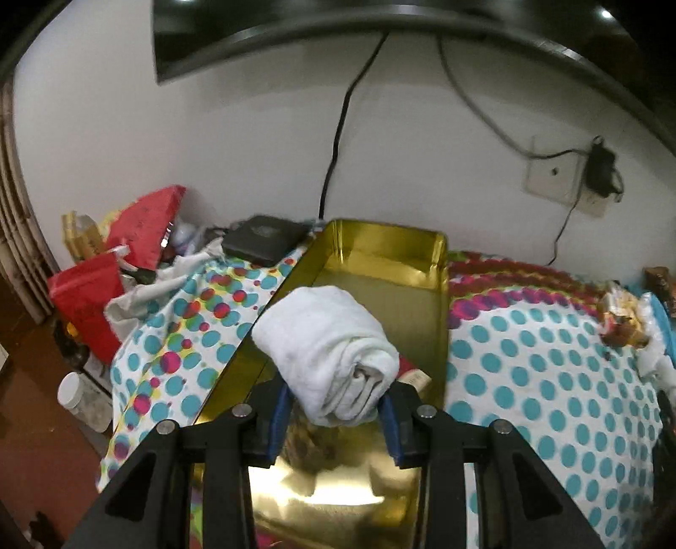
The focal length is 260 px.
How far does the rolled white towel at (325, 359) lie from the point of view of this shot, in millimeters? It's roughly 89 mm from the lens.
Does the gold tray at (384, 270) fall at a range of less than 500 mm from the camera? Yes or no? Yes.
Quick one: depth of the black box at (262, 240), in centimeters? The depth is 37.1 cm.
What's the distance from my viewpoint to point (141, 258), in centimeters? It's about 36.7 cm away.
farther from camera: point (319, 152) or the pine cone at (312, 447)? My answer is point (319, 152).
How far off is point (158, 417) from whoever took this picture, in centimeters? Around 19.1 cm.
